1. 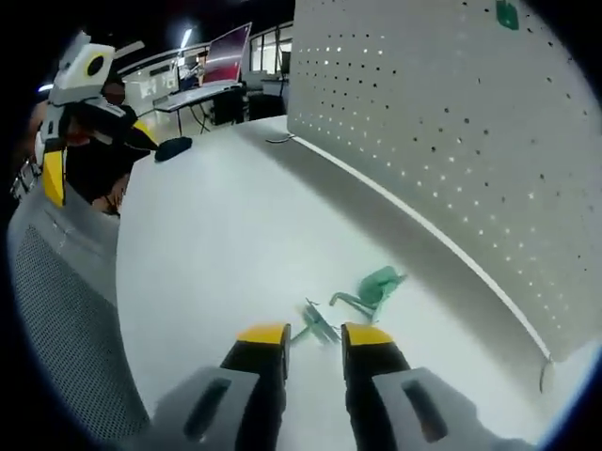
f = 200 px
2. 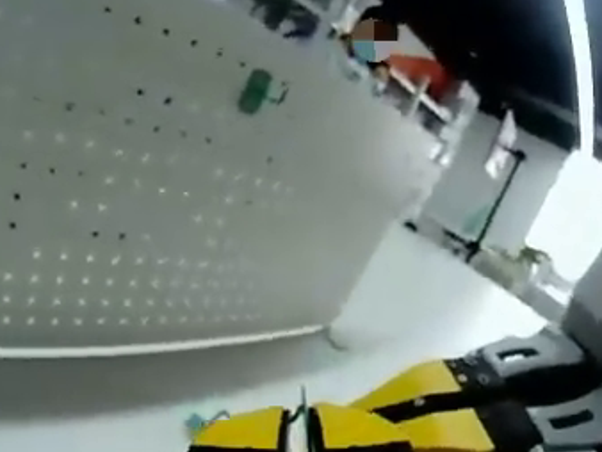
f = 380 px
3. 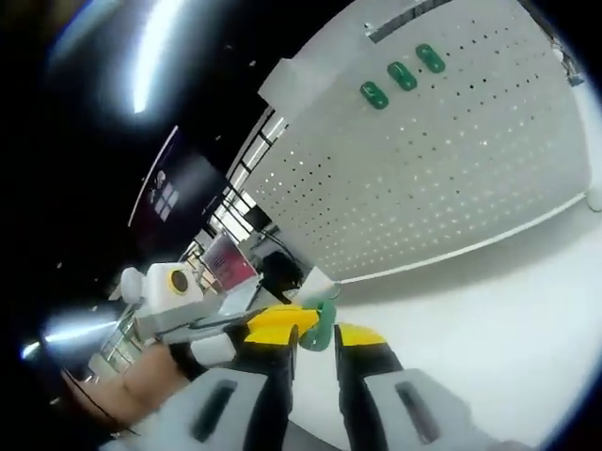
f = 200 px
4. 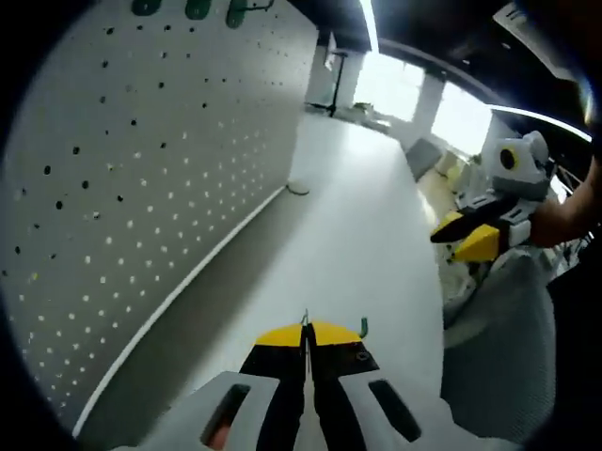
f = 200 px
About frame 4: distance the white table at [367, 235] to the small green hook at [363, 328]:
20 centimeters.
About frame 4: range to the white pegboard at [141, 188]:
12 centimeters.
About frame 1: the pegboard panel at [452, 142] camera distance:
16 centimeters.
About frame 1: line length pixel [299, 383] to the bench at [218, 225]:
18 centimeters.
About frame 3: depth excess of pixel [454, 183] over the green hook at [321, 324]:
11 centimeters.
